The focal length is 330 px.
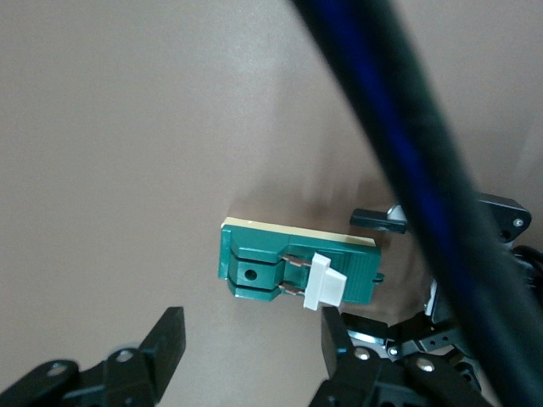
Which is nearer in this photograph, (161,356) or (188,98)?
(161,356)

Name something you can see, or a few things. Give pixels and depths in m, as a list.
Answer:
- switch (298, 271): 0.238 m

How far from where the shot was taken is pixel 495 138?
0.22 meters

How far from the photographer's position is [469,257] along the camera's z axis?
0.513 ft

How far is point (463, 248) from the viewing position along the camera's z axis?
0.16 m

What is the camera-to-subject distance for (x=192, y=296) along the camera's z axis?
11.40 inches

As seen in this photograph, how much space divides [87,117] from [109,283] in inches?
5.74

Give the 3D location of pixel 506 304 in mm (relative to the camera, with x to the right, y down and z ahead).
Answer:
(107, 46, 150)

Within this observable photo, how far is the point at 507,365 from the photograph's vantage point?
146 mm

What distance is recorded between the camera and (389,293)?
0.27 metres

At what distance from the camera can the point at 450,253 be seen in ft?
0.53

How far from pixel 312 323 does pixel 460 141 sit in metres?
0.18

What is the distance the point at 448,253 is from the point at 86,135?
0.26 metres

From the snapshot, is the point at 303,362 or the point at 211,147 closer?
the point at 211,147

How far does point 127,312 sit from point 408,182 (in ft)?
0.88

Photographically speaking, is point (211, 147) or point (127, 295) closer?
point (211, 147)

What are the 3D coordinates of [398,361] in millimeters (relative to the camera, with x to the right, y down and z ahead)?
(80, 101, 210)

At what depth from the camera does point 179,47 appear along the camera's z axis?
22.8cm
